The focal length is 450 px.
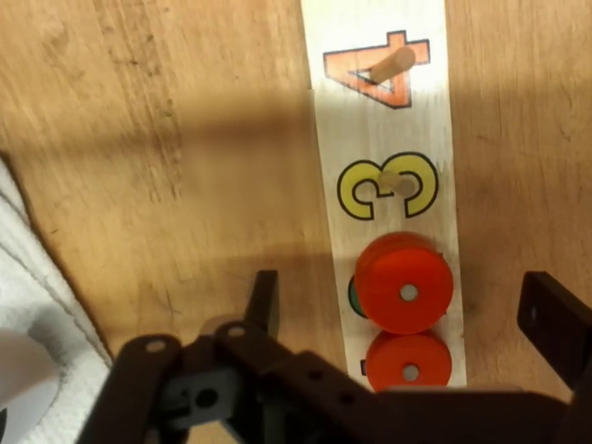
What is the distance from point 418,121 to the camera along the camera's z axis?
0.188m

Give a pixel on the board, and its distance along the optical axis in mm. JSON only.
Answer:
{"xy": [382, 133], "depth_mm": 189}

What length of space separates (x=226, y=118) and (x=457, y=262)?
119 millimetres

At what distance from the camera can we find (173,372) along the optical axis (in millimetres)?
103

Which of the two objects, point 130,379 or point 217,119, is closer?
point 130,379

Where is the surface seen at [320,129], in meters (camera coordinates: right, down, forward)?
(0.011, -0.039, 0.189)

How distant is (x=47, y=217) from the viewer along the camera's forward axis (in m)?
0.201

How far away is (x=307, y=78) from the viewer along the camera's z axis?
186 mm

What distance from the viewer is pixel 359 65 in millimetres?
183

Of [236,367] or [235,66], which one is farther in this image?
[235,66]

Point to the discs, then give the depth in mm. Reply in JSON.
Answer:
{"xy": [402, 271], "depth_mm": 169}

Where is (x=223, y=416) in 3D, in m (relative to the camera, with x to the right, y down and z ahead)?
(-0.018, 0.050, 0.116)

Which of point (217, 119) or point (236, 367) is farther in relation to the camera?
point (217, 119)

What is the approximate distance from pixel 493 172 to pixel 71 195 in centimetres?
18.2

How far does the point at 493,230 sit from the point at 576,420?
0.134 meters

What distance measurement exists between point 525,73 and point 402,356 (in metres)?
0.128

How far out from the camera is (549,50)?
0.182 m

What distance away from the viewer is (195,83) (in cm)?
18.7

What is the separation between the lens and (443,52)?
0.182 m
